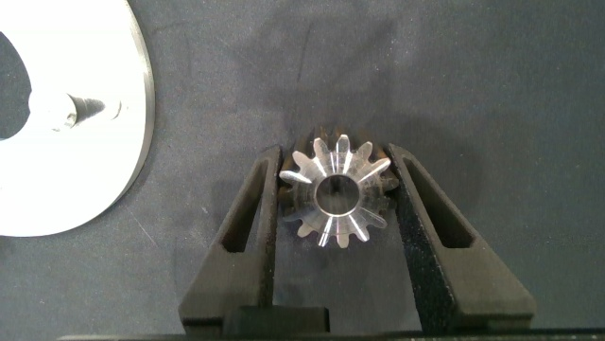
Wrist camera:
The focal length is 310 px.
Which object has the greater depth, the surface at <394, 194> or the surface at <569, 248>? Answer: the surface at <569, 248>
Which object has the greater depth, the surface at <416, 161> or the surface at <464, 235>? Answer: the surface at <416, 161>
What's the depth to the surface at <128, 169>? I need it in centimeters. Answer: about 12.7 centimeters
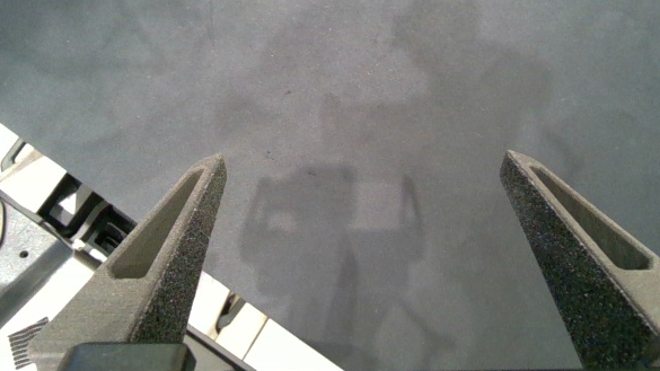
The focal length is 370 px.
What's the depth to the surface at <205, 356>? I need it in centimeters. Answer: about 29.3 centimeters
